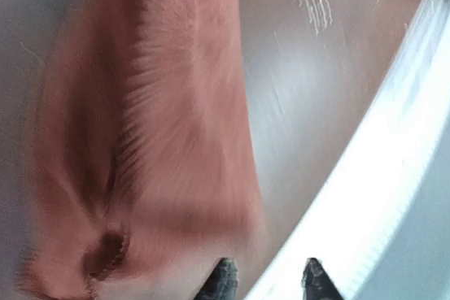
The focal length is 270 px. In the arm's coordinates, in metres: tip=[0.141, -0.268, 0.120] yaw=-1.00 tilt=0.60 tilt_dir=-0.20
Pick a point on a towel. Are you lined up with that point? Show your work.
Towel: pixel (141, 184)
Going straight down, the gripper lands at: (203, 200)
Offset right in the image ≈ -0.044 m
Offset up in the image ≈ 0.014 m
Image right, in the arm's axes = (cos(yaw), sin(yaw)) = (cos(-1.00), sin(-1.00)) = (0.540, -0.841)
Image up, in the arm's axes = (-sin(yaw), cos(yaw)) = (0.841, 0.540)
Move = offset right * image right + offset up * image up = -0.044 * (0.540, -0.841) + 0.014 * (0.841, 0.540) = (-0.012, 0.045) m
Goal = tip + move = (0.141, -0.268) + (-0.012, 0.045) = (0.129, -0.223) m
Distance to move = sqrt((-0.012)^2 + 0.045^2) = 0.047 m
Lined up (within 0.02 m)? 0.047 >= 0.02, so no
